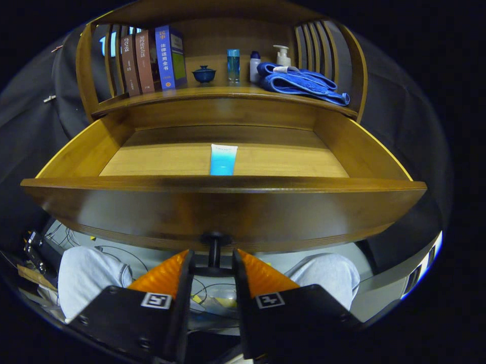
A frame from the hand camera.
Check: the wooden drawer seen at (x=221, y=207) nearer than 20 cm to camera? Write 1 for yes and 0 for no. 1
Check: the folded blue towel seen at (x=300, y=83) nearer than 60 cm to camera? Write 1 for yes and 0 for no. 1
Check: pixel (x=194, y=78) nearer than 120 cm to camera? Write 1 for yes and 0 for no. 1
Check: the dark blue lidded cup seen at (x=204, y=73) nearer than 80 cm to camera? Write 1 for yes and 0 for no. 1
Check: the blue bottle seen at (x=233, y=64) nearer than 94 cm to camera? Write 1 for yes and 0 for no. 1
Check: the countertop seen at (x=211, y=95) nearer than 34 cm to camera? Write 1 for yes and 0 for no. 1
